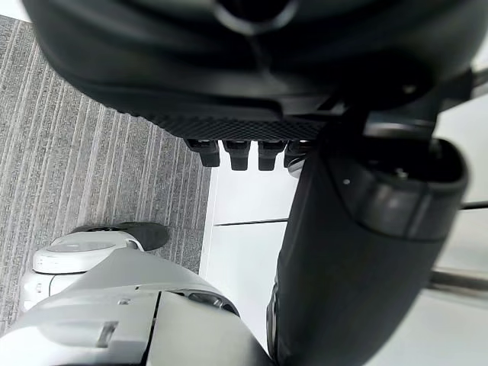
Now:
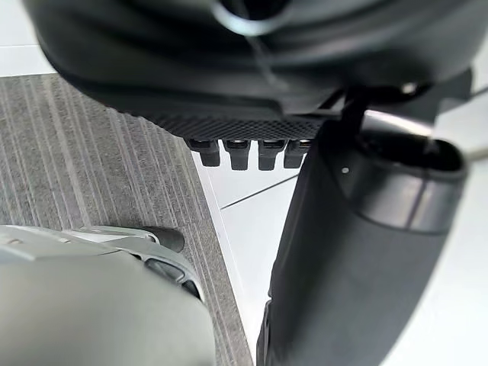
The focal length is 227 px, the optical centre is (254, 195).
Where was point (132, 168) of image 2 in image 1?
[151, 156]
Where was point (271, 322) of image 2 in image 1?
on the gripper
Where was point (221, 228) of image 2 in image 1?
[207, 244]
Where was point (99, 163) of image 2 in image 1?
[125, 140]
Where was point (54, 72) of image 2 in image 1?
hidden
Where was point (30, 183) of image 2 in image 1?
[57, 133]
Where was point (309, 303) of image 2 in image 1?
on the gripper
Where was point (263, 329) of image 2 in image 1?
on the gripper
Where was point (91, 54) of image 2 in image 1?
on the gripper
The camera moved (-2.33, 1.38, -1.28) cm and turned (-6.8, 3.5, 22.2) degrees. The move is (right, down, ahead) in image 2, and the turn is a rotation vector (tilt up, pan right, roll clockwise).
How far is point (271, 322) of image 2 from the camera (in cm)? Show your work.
Match in image 1: it moves with the camera, so can't triangulate
Estimated depth: about 7.3 cm
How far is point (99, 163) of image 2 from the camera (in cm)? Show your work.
Match in image 1: (125, 140)
Lens distortion: small
Without the rotation = (125, 140) rotated by (6.8, -3.5, -22.2) degrees = (85, 168)
Parallax in x = 85 - 99 = -14 px
Pixels from centre = 85 - 254 = -169 px
Depth = (focal length * move right - pixels from centre * move ahead) / parallax = (227 * (-2.33) - (-169) * (-1.28)) / (-14) = (-528.91 - 216.32) / (-14) = -745.23 / (-14) = 53.2 cm
